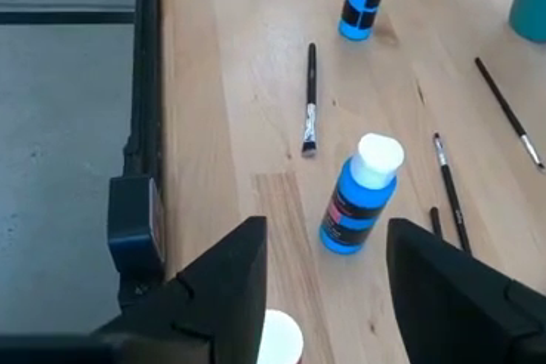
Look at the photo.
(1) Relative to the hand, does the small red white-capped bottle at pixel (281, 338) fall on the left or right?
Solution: left
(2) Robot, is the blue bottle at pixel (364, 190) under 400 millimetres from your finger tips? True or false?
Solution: true
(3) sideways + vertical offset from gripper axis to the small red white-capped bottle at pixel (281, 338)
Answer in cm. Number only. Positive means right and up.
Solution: (-1, -9)
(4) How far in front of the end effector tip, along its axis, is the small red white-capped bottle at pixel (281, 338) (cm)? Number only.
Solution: 7
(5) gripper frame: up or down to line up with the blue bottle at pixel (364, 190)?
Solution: down
